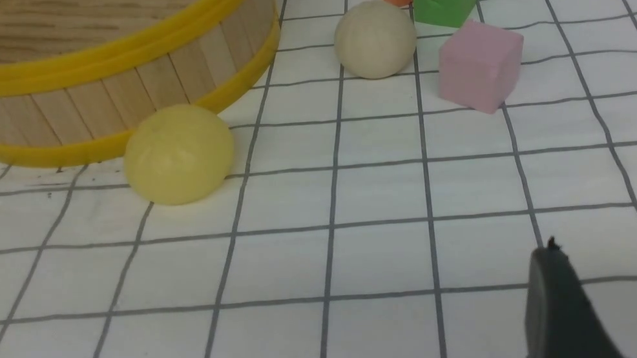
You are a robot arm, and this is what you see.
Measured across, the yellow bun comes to 5.4 centimetres.
